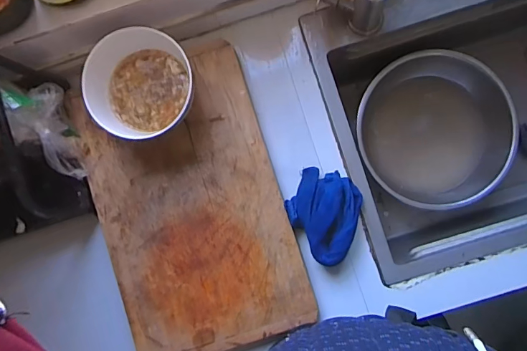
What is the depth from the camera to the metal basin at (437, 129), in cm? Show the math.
Edge pixels: (356, 129), (519, 129)
Physical size parallel to the image plane ≈ 31.1 cm
Size in the image = 519 - 356 = 163 px
Focal length ≈ 400 px
Distance = focal length × physical size / size in the image = 400 × 31.1 / 163 = 76.3 cm
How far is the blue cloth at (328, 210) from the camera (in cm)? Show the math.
Edge pixels: (316, 167), (317, 262)
Physical size parallel to the image plane ≈ 14.2 cm
Size in the image = √((317 - 316)² + (262 - 167)²) = 95 px
Distance = focal length × physical size / size in the image = 400 × 14.2 / 95 = 59.8 cm
